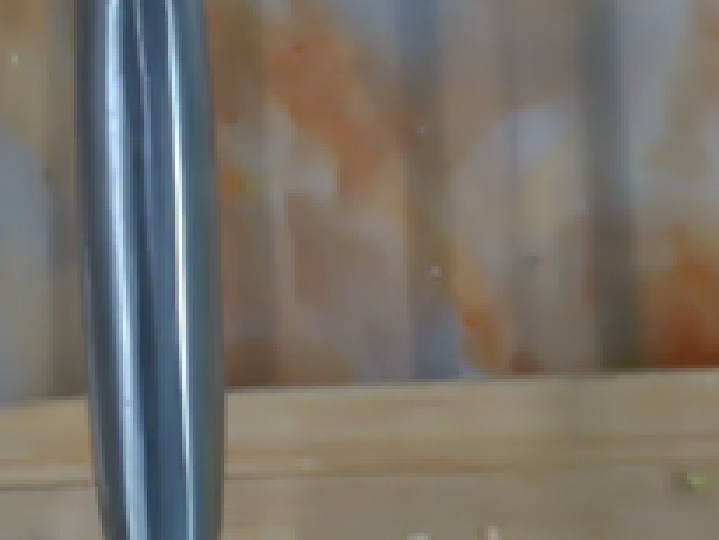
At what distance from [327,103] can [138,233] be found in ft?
0.677

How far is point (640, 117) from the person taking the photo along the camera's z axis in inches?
14.50

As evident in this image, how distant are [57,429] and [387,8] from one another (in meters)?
0.123

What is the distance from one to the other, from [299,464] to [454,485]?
3.2cm

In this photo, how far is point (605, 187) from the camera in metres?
0.366

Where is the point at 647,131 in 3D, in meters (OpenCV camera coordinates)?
(0.065, -0.032, 0.368)

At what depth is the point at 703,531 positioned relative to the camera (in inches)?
13.38

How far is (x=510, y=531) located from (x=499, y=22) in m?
0.116

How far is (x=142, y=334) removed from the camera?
0.524 ft

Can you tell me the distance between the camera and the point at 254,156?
36.0 centimetres

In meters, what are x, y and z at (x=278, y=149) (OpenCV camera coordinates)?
(-0.018, -0.028, 0.361)

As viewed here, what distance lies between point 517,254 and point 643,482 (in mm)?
57

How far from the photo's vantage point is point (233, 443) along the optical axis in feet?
1.096

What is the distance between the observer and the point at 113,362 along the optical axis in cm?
16.1

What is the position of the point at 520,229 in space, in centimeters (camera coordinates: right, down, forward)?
(3.6, -0.9, 36.3)

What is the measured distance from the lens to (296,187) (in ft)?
1.181

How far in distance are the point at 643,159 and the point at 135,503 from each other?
23.0cm

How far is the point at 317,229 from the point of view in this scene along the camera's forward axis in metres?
0.359
